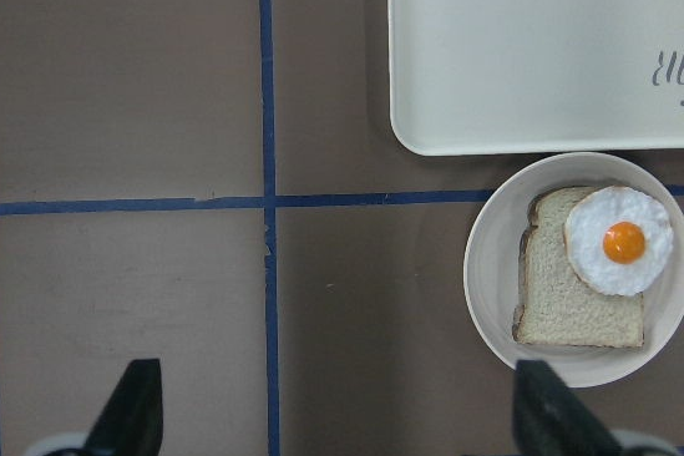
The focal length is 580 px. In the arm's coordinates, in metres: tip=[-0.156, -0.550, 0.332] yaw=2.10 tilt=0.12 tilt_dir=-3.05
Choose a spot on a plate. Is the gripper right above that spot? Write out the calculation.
Plate: at (491, 251)
Spot straight below the gripper: (287, 231)
Gap right in the image ≈ 0.174 m
Gap up in the image ≈ -0.021 m
Image right, in the arm's axes = (cos(yaw), sin(yaw)) = (cos(2.10), sin(2.10)) = (-0.505, 0.863)
Image up, in the arm's axes = (-sin(yaw), cos(yaw)) = (-0.863, -0.505)
Move = gap right × image right + gap up × image up = 0.174 × (-0.505, 0.863) + (-0.021) × (-0.863, -0.505) = (-0.070, 0.161) m
New position = tip + move = (-0.156, -0.550) + (-0.070, 0.161) = (-0.226, -0.389) m
Length of the move = √((-0.070)² + 0.161²) = 0.176 m
Lined up (within 0.02 m)? 0.176 ≥ 0.02, so no
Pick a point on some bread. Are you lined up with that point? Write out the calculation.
Bread: at (557, 313)
Spot straight below the gripper: (287, 231)
Gap right in the image ≈ 0.225 m
Gap up in the image ≈ -0.073 m
Image right, in the arm's axes = (cos(yaw), sin(yaw)) = (cos(2.10), sin(2.10)) = (-0.505, 0.863)
Image up, in the arm's axes = (-sin(yaw), cos(yaw)) = (-0.863, -0.505)
Move = gap right × image right + gap up × image up = 0.225 × (-0.505, 0.863) + (-0.073) × (-0.863, -0.505) = (-0.051, 0.231) m
New position = tip + move = (-0.156, -0.550) + (-0.051, 0.231) = (-0.207, -0.319) m
Length of the move = √((-0.051)² + 0.231²) = 0.237 m
Lined up (within 0.02 m)? 0.237 ≥ 0.02, so no
